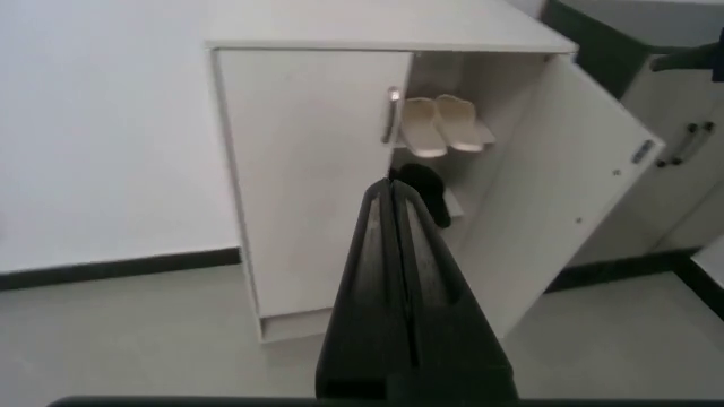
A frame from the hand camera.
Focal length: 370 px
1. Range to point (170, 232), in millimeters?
935 millimeters
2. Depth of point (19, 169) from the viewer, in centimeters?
74 centimeters
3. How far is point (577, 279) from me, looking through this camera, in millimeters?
1081 millimeters
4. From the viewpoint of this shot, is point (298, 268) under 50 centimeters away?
Nope
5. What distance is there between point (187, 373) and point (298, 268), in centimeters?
41 centimeters
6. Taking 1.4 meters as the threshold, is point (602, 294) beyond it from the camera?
Nope
